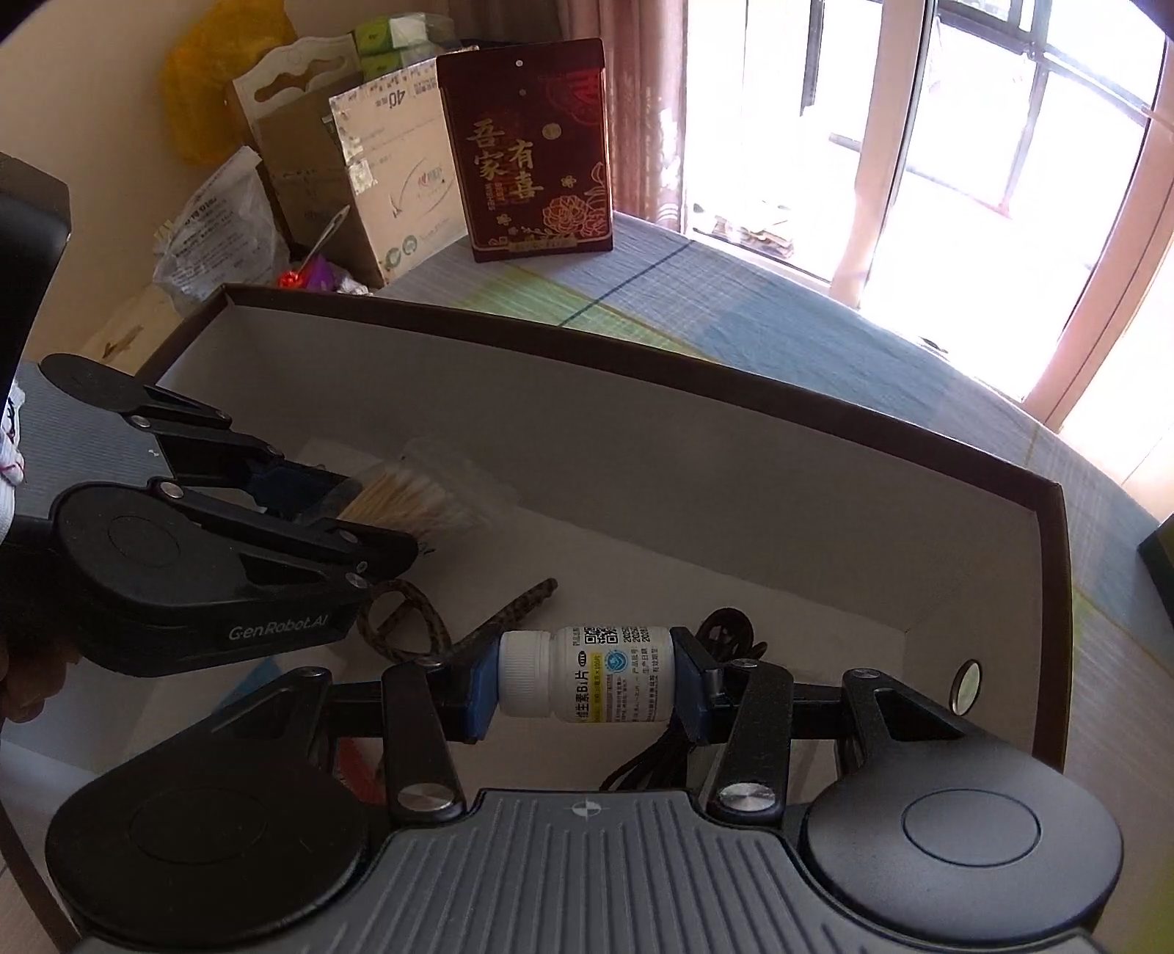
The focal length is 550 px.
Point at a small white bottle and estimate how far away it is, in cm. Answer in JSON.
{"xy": [580, 674], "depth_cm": 12.5}
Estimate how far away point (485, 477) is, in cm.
24.2
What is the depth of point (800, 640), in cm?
21.9
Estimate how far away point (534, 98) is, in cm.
26.8
